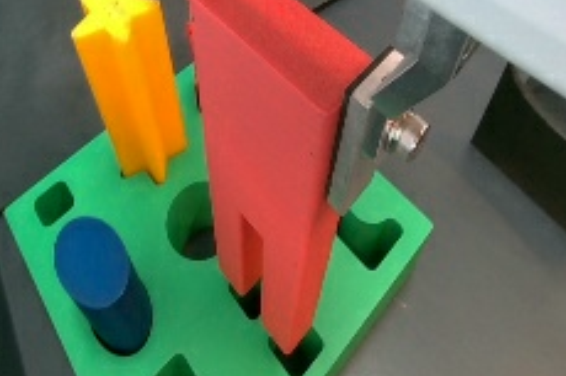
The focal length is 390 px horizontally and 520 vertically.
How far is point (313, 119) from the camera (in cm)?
11.1
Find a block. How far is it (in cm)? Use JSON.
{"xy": [121, 45], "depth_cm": 22.2}
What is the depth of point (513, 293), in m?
0.300
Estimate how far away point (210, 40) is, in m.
0.135
